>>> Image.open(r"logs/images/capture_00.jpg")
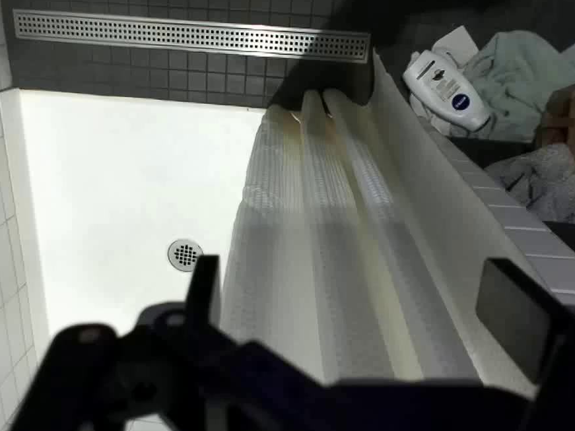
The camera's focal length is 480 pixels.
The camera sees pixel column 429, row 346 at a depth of 34 cm.
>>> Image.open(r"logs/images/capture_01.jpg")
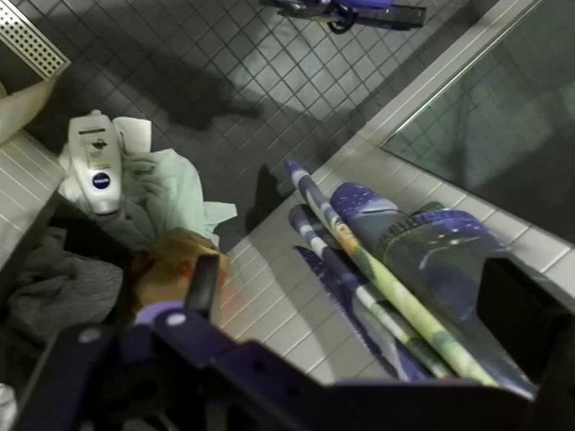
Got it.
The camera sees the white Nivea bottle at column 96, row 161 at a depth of 108 cm.
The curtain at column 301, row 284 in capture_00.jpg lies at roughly 38 cm from the camera.
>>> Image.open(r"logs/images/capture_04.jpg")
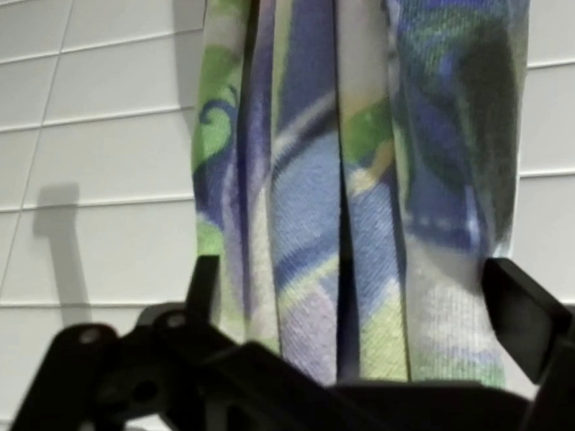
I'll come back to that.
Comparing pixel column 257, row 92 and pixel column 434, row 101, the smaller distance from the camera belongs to pixel column 434, row 101.
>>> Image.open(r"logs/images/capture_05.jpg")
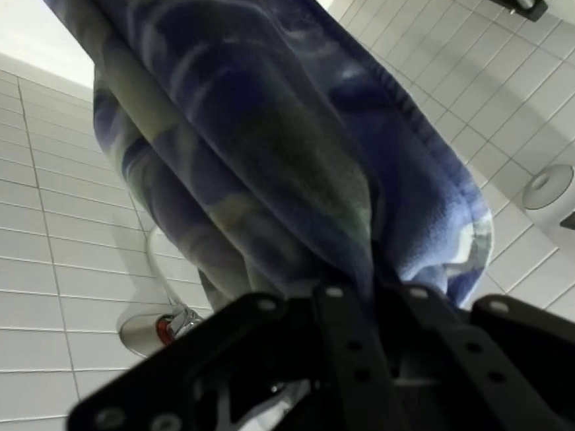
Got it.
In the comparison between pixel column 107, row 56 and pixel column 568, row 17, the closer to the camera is pixel column 107, row 56.
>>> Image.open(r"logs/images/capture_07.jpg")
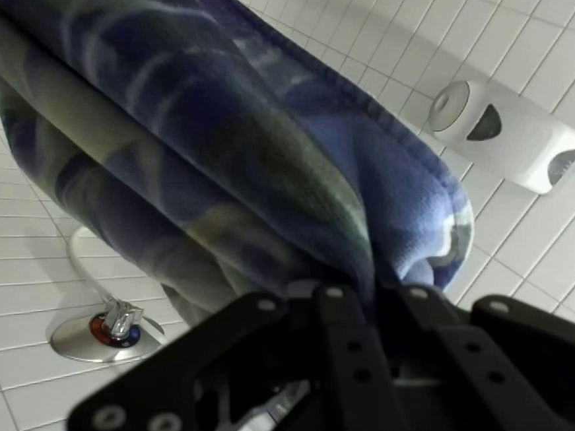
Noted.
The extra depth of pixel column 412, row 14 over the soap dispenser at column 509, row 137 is 27 cm.
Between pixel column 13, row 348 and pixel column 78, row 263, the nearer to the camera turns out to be pixel column 13, row 348.
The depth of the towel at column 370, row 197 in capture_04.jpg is 19 cm.
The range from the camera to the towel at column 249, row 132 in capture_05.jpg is 16 cm.
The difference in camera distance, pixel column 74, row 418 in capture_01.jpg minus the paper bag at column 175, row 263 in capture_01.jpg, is -92 cm.
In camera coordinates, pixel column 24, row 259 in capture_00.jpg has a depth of 146 cm.
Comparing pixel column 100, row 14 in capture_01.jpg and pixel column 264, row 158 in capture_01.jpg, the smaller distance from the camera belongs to pixel column 100, row 14 in capture_01.jpg.
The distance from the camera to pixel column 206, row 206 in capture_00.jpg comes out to 144 cm.
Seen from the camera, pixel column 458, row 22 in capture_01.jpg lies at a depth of 127 cm.
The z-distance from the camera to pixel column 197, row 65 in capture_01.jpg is 114 cm.
